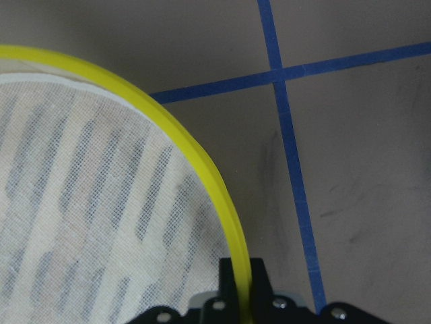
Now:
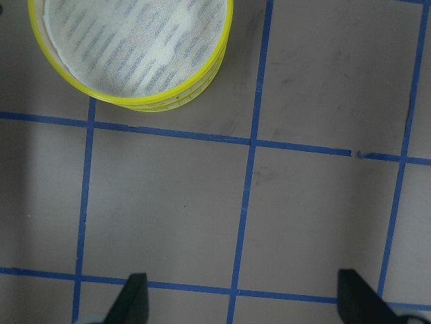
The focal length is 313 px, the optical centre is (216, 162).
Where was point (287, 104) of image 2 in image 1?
[371, 277]
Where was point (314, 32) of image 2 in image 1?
[377, 140]
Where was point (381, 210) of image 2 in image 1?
out of view
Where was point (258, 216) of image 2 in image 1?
out of view
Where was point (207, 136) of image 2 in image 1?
out of view
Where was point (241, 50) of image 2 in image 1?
[261, 210]
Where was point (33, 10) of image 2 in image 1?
out of view
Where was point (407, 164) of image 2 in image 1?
out of view
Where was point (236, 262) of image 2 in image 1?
out of view
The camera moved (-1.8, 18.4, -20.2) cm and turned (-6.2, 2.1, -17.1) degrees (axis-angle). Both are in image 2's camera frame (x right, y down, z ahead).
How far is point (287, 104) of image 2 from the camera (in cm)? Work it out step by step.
Match in image 1: (371, 277)
Lens distortion: small
With the camera's turn undone = (371, 277) rotated by (6.2, -2.1, 17.1) degrees = (318, 275)
Shift in y = 275 - 104 = 171 px
Pixels from centre = 275 - 162 = 113 px
Depth = (focal length * move down - pixels from centre * move ahead) / shift = (313 * 18.4 - 113 * (-20.2)) / 171 = (5759.2 - (-2282.6)) / 171 = 8041.8 / 171 = 47.0 cm
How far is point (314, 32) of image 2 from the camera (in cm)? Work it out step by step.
Match in image 1: (377, 140)
Lens distortion: small
With the camera's turn undone = (377, 140) rotated by (6.2, -2.1, 17.1) degrees = (368, 153)
Shift in y = 153 - 32 = 121 px
Pixels from centre = 153 - 162 = -9 px
Depth = (focal length * move down - pixels from centre * move ahead) / shift = (313 * 18.4 - (-9) * (-20.2)) / 121 = (5759.2 - 181.8) / 121 = 5577.4 / 121 = 46.1 cm
